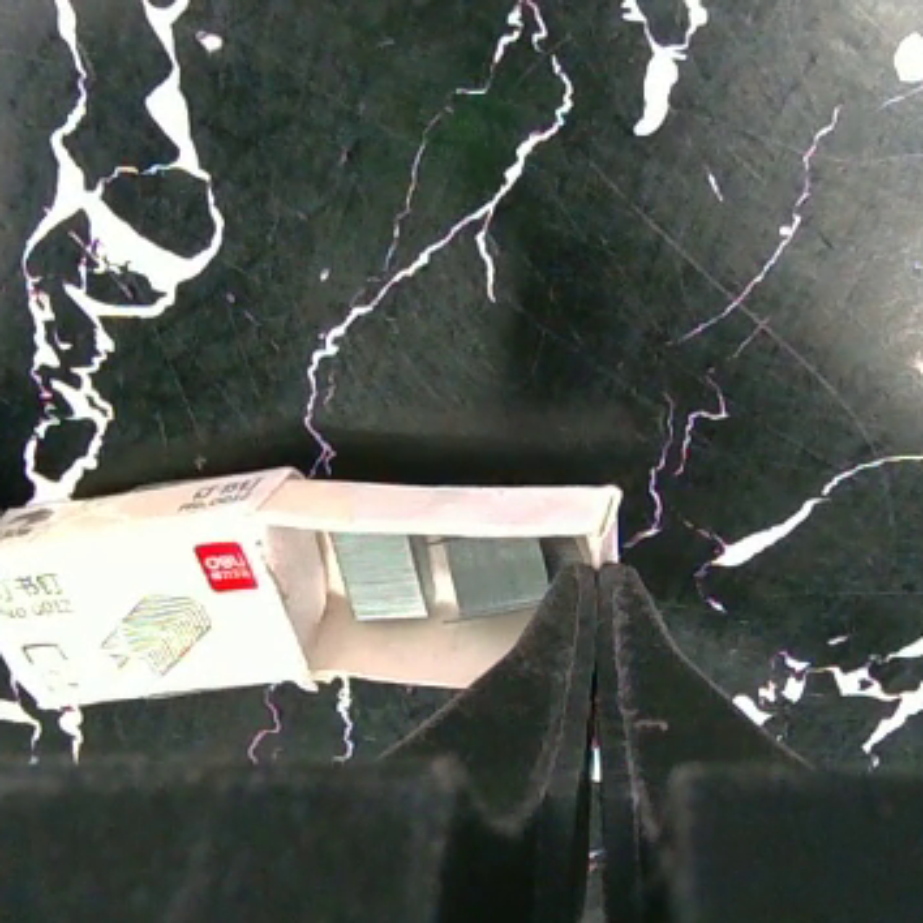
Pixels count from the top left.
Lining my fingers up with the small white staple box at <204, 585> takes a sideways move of 6 cm left.
